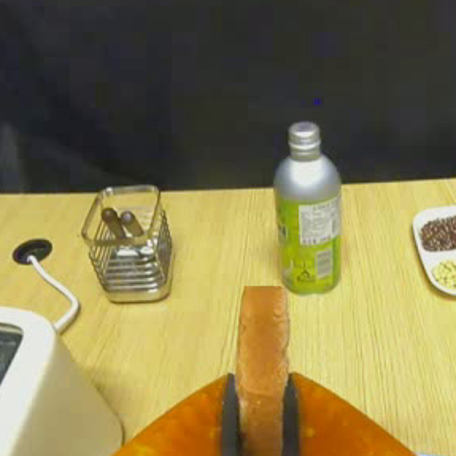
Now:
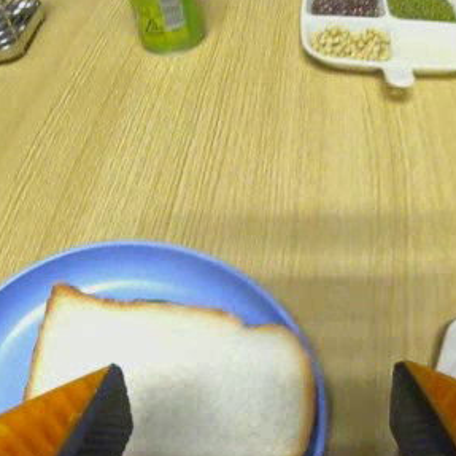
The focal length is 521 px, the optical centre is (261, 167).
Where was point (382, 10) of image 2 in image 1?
out of view
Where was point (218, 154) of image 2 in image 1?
[391, 381]
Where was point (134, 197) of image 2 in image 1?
hidden
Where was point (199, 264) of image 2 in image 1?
out of view
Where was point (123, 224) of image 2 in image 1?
hidden
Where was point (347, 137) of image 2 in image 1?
out of view
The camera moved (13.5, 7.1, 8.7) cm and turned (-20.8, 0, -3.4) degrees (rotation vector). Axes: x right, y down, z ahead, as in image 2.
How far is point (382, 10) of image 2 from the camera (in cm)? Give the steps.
Same point in image 1: out of view, so can't triangulate
Estimated depth ≈ 47.2 cm
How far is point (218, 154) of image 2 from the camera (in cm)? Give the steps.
Same point in image 1: (391, 381)
Lens distortion: too large to triangulate
Estimated depth ≈ 37.0 cm
